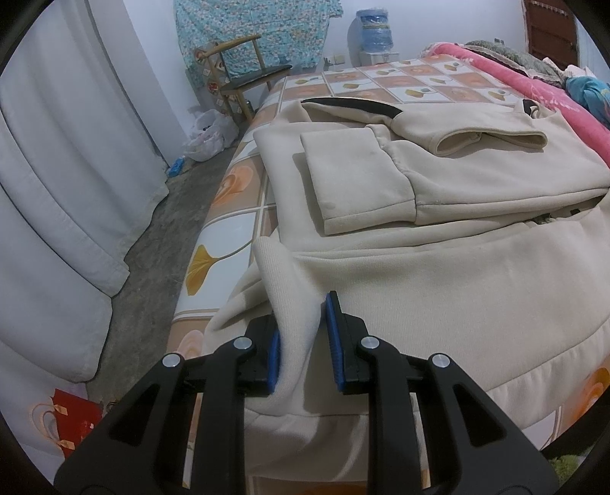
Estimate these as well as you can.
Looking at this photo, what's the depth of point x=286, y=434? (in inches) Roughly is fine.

4 in.

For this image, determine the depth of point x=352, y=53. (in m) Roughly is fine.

1.45 m.

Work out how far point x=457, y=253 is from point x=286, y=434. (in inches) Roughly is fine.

5 in.

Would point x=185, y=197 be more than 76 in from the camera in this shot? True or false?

False.

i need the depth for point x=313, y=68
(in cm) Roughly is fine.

152 cm.

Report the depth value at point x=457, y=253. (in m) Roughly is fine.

0.12 m.

